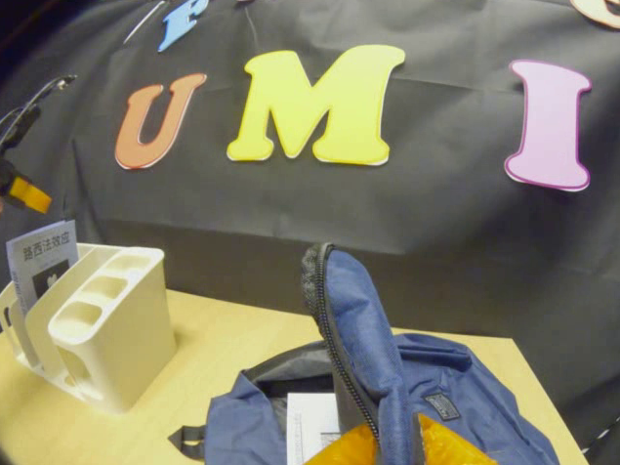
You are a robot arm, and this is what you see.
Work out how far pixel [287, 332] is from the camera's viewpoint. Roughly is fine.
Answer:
The camera is separated from pixel [287, 332] by 61 centimeters.
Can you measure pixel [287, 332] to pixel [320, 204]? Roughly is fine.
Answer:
Pixel [287, 332] and pixel [320, 204] sit about 29 centimeters from each other.
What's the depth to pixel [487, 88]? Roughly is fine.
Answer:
The camera sees pixel [487, 88] at a depth of 49 centimeters.
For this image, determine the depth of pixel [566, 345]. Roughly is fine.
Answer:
Seen from the camera, pixel [566, 345] lies at a depth of 46 centimeters.
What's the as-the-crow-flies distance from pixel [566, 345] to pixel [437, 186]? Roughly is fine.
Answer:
Going straight from pixel [566, 345] to pixel [437, 186] covers 46 centimeters.
